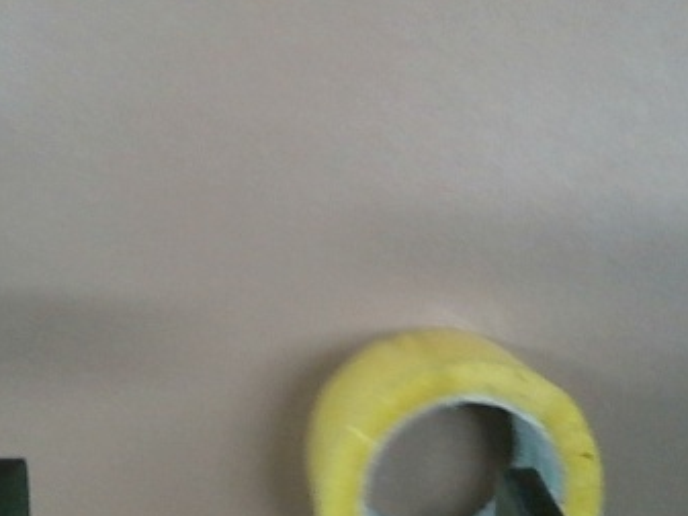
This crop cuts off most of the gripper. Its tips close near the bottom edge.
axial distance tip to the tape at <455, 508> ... 17.9 cm.
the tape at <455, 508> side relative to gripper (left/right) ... Right.
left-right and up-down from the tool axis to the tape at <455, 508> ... 7.3 cm to the right, then 8.6 cm down.
